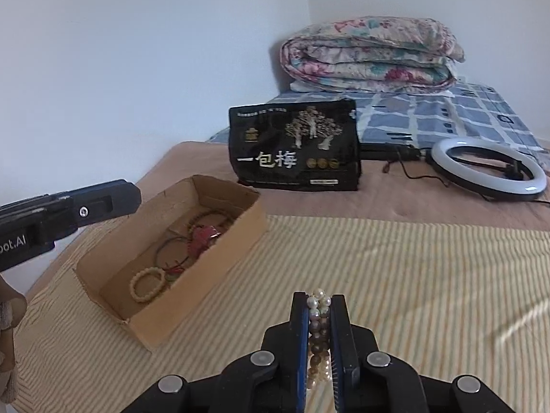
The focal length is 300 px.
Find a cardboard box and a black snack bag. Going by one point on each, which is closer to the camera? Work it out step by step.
Cardboard box: pixel (106, 270), depth ≈ 36.1 cm
Black snack bag: pixel (304, 146), depth ≈ 49.9 cm
Depths: 36.1 < 49.9
Closer: cardboard box
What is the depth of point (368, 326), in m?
0.29
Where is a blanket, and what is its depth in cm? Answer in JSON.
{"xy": [373, 53], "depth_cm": 101.9}
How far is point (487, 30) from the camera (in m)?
1.10
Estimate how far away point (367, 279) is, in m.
0.35
